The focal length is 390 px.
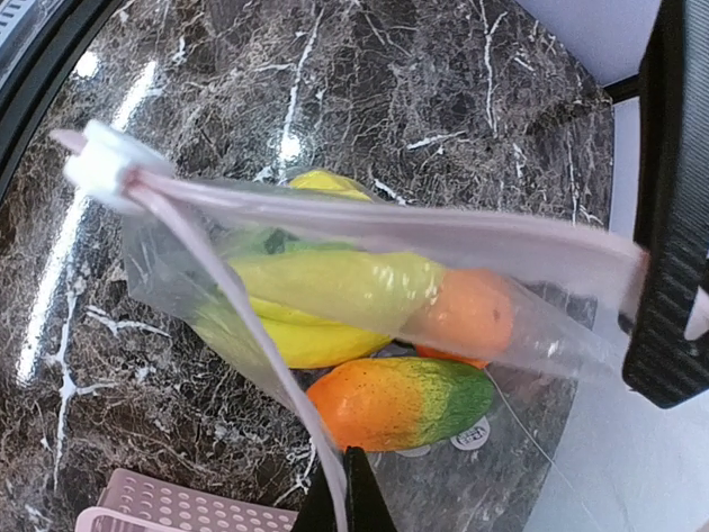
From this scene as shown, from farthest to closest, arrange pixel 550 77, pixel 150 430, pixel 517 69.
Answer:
pixel 550 77 > pixel 517 69 > pixel 150 430

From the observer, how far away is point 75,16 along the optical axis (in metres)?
0.236

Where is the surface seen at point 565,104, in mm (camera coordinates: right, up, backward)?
(328, 250, -501)

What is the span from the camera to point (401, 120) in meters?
0.370

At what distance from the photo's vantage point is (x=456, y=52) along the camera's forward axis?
1.348 feet

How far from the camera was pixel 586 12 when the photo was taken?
18.51 inches

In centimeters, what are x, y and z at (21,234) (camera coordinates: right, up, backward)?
(-26.2, 2.5, -22.5)

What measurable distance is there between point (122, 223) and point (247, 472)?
23.4 cm

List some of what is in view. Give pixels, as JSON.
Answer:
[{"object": "white slider", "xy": [104, 164]}]

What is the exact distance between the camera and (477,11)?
435 mm

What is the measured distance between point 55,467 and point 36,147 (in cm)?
26.6

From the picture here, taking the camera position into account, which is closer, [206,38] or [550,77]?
[206,38]

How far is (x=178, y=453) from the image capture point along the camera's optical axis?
27.1 centimetres

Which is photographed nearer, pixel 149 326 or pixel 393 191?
pixel 149 326

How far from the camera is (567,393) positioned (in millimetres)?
477

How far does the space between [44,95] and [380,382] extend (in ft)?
1.127

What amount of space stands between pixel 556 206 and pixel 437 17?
11.43 inches

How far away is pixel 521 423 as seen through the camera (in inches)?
17.30
